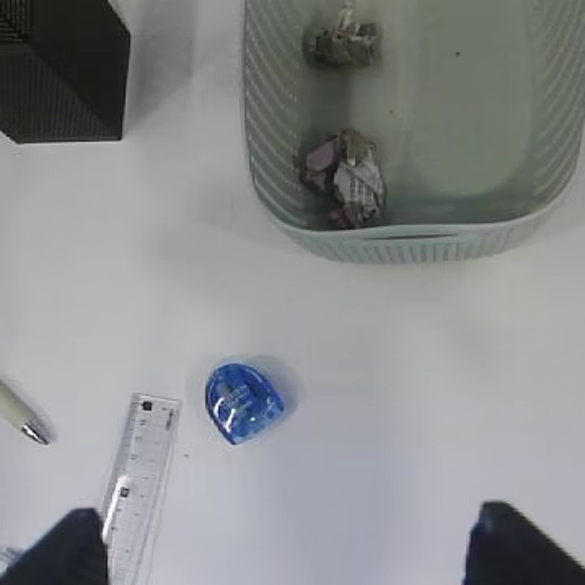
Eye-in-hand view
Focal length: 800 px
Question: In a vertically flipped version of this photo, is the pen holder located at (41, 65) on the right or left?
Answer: left

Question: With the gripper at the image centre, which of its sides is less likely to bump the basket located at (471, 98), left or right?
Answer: left

